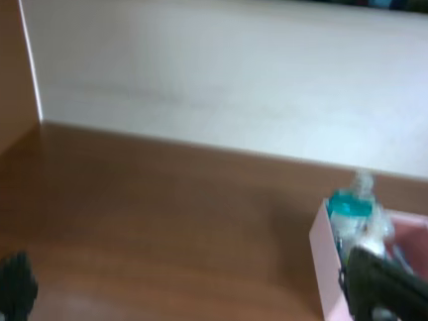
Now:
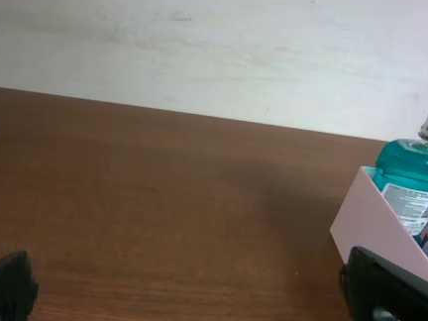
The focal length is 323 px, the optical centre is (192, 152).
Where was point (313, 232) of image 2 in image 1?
[298, 235]
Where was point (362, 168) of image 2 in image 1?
[323, 199]
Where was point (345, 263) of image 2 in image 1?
[312, 253]
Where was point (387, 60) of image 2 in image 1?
[368, 116]
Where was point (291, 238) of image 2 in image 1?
[284, 238]
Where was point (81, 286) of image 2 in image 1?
[172, 257]
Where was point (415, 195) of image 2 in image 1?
[347, 218]
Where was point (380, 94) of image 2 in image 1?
[364, 138]
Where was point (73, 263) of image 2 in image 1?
[166, 245]
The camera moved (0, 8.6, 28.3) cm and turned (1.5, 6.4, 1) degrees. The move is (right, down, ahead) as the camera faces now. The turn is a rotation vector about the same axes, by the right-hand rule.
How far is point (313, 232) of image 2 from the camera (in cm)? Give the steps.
Same point in image 1: (298, 235)
Lens distortion: small
Without the rotation = (298, 235) rotated by (-1.5, -6.4, -1) degrees = (261, 240)
Disparity in x = 261 - 313 = -52 px
Pixels from centre = 261 - 192 = 69 px
Depth = (focal length × move right - pixels from centre × move ahead) / disparity = (323 × 0 - 69 × 28.3) / (-52) = (0 - 1952.7) / (-52) = -1952.7 / (-52) = 37.6 cm
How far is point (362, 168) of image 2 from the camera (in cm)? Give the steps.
Same point in image 1: (323, 199)
Lens distortion: small
Without the rotation = (323, 199) rotated by (-1.5, -6.4, -1) degrees = (284, 204)
Disparity in x = 284 - 362 = -78 px
Pixels from centre = 284 - 192 = 92 px
Depth = (focal length × move right - pixels from centre × move ahead) / disparity = (323 × 0 - 92 × 28.3) / (-78) = (0 - 2603.6) / (-78) = -2603.6 / (-78) = 33.4 cm
